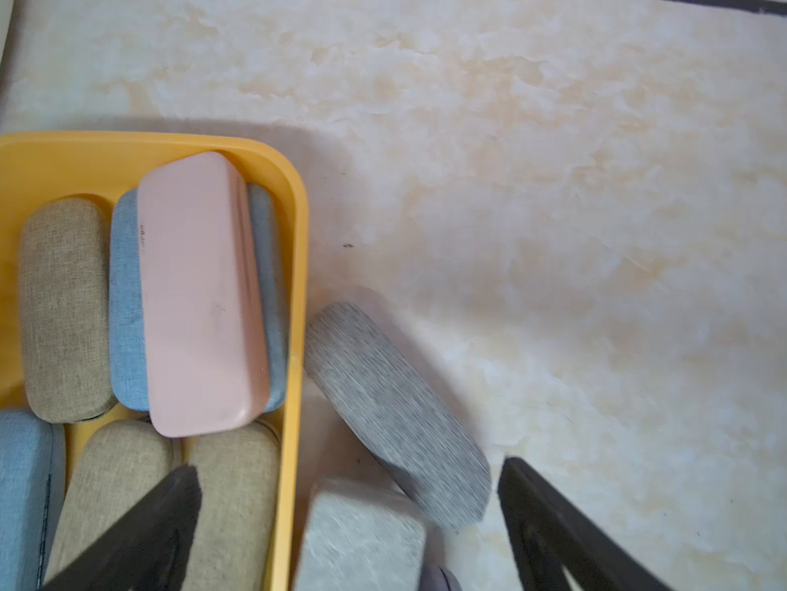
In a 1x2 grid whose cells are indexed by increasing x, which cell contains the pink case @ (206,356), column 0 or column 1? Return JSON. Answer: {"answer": "column 0"}
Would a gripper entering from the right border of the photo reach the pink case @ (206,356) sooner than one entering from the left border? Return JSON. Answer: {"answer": "no"}
